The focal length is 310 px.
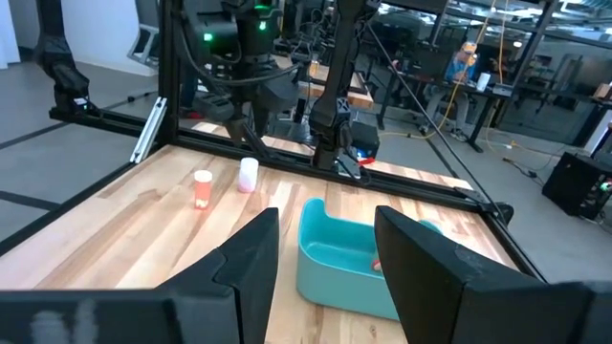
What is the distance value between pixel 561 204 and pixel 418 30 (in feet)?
8.192

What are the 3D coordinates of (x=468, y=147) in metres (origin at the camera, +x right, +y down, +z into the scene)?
(2.064, -0.277, 3.897)

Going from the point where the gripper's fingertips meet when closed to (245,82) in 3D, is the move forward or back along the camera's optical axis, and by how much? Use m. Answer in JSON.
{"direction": "forward", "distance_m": 0.318}

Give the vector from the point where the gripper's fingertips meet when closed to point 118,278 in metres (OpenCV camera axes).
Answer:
(-0.228, 0.109, 0.251)

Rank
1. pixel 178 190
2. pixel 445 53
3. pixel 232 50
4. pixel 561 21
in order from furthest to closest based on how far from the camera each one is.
pixel 561 21, pixel 445 53, pixel 178 190, pixel 232 50

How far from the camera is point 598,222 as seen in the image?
102.90 inches

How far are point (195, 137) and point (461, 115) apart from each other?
12.764ft

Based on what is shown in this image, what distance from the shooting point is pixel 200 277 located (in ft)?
0.200

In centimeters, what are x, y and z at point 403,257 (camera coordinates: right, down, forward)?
(2.8, 2.5, 8.9)

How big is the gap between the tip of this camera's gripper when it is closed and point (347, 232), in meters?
0.377

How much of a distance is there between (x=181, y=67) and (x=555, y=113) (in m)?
4.950

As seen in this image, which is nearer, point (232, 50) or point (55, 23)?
point (232, 50)

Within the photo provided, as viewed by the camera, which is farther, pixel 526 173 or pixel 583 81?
pixel 583 81

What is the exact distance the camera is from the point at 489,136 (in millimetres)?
4220

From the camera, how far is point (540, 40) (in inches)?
145.55

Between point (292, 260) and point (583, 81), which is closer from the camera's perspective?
point (292, 260)

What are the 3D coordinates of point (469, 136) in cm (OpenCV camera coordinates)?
(214.1, -43.2, 399.3)

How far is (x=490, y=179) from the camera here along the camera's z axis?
310.4cm

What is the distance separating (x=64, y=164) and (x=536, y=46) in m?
4.891

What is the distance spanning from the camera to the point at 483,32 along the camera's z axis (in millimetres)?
3696

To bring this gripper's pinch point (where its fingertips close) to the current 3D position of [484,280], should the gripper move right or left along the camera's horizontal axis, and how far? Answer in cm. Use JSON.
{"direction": "right", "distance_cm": 2.5}

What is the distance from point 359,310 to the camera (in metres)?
0.369

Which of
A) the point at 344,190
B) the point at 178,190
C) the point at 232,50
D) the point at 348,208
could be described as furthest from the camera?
the point at 344,190

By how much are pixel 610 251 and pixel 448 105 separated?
7.102 feet

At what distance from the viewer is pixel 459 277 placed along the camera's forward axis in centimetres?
6.4

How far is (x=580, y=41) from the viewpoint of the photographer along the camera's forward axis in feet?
12.046

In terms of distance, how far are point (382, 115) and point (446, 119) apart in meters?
0.800
